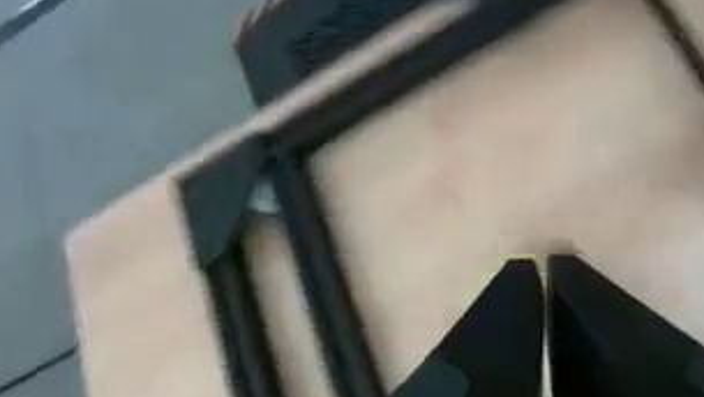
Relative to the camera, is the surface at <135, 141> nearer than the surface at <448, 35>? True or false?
false

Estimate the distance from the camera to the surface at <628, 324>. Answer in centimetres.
7.8 cm

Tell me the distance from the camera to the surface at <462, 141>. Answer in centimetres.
39.7 cm

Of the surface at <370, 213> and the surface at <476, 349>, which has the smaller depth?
the surface at <476, 349>

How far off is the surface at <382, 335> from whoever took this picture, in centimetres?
39.3 cm

